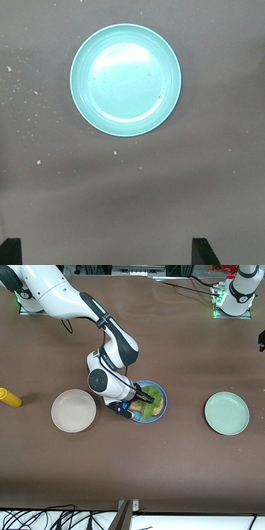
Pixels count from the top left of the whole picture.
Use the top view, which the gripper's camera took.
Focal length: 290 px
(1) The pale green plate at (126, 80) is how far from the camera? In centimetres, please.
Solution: 53.2
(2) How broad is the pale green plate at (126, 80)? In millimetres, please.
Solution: 200
